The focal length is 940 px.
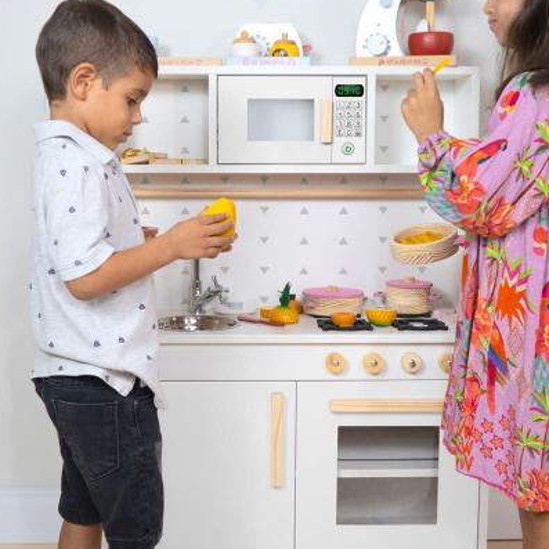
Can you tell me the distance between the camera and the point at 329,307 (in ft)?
7.48

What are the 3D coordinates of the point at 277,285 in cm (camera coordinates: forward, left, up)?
(249, -1, -3)

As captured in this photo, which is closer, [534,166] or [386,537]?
[534,166]

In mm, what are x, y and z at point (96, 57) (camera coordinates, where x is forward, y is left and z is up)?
(1491, 282, 343)

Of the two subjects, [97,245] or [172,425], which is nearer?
[97,245]

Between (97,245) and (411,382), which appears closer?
(97,245)

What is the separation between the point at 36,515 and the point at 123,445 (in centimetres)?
111

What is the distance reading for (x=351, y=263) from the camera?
2488 mm

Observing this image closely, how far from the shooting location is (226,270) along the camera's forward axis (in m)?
2.48

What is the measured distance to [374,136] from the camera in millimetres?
2278

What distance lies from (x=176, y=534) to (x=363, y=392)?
53cm

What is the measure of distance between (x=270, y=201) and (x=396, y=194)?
0.33 metres

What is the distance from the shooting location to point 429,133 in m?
1.70

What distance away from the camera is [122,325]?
5.03ft

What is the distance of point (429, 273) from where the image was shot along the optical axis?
8.23 feet

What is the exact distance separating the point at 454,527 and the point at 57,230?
3.95ft

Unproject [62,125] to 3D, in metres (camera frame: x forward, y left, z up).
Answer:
(1.49, 0.33, 0.24)

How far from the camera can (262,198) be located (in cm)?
246

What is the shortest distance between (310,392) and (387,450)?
0.23 m

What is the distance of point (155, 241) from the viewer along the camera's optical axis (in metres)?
1.50

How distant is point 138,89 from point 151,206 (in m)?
0.94
